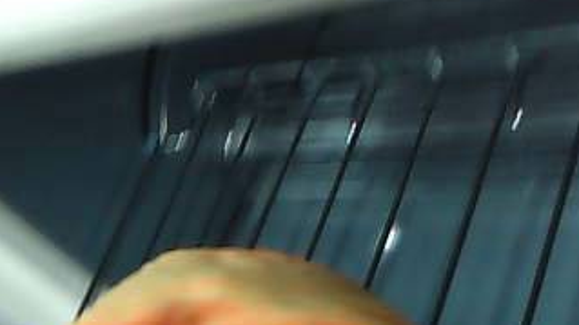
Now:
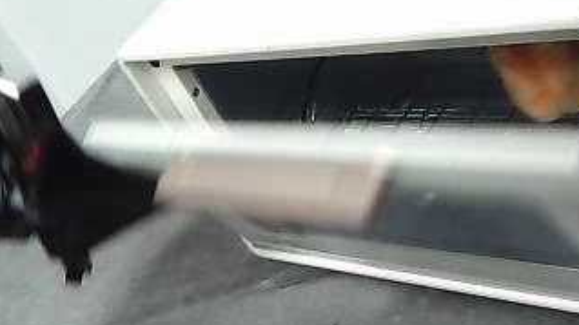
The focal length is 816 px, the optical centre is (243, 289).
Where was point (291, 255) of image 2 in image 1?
out of view
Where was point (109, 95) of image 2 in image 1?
out of view
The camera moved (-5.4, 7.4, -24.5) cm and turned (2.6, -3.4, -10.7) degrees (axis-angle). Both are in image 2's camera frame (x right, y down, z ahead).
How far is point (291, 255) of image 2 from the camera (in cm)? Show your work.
Match in image 1: out of view, so can't triangulate
Estimated depth ~ 58.3 cm
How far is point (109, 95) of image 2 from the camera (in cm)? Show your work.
Match in image 1: out of view, so can't triangulate
Estimated depth ~ 96.8 cm
